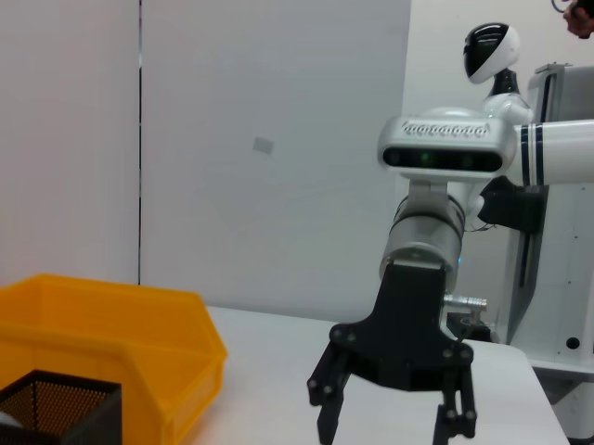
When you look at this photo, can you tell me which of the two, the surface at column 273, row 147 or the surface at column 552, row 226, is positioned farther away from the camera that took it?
the surface at column 552, row 226
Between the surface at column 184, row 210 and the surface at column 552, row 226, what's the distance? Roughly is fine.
147 cm
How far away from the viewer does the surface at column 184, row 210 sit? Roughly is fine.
91 cm
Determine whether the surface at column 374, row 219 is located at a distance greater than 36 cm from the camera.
yes
